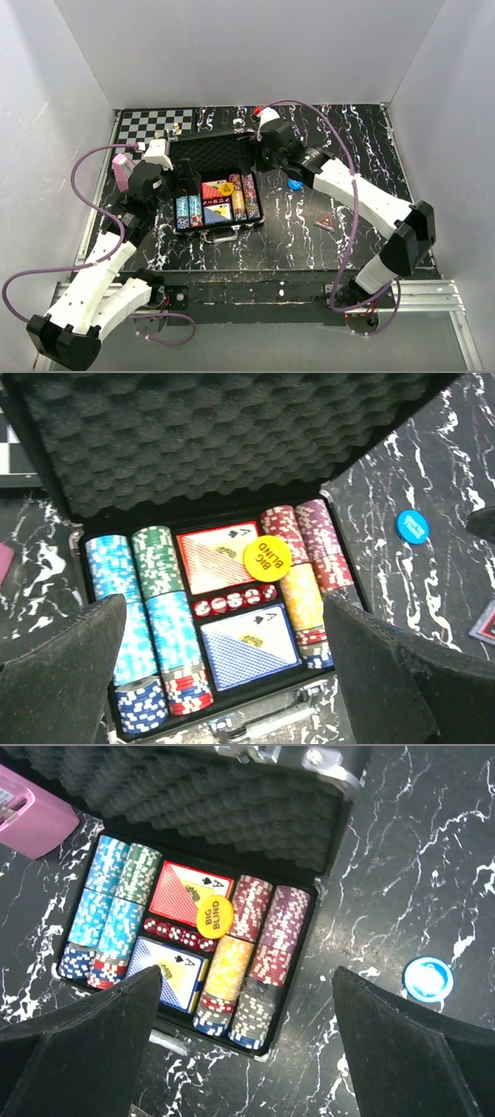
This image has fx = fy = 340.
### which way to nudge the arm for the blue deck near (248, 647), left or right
right

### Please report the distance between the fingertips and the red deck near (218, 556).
about 0.217 m

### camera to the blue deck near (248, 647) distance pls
about 0.342 m

